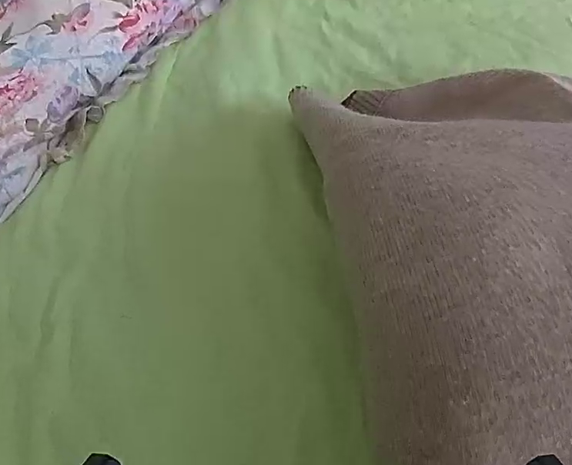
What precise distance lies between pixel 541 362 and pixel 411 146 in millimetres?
119

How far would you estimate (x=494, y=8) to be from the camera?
0.426m

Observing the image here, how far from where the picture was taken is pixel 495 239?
173mm

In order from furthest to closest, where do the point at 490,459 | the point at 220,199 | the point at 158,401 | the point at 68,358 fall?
1. the point at 220,199
2. the point at 68,358
3. the point at 158,401
4. the point at 490,459

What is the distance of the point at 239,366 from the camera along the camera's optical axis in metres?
0.232

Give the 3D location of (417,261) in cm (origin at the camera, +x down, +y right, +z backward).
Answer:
(1.0, 5.0, -17.6)

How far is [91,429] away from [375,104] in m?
0.279

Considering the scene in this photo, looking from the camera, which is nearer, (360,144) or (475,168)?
(475,168)

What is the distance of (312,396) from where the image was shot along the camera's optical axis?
0.695 ft

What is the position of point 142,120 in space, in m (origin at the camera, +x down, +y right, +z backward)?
(-0.107, -0.133, -0.421)

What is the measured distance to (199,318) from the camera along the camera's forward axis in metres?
0.260

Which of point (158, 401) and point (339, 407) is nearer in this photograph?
point (339, 407)

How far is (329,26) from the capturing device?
0.450m

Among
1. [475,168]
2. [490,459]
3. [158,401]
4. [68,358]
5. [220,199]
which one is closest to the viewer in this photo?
[490,459]

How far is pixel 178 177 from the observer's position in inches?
13.91

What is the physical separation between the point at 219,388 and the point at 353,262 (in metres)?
0.095

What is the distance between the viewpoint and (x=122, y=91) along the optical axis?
45.9cm

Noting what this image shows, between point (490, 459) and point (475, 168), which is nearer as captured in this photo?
point (490, 459)

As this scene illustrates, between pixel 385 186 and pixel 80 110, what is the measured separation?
358mm

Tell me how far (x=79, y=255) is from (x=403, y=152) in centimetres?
23.6

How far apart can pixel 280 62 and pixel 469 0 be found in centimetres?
21.8

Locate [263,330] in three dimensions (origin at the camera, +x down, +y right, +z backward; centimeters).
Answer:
(5.1, -1.2, -24.4)

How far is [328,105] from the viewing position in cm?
29.1
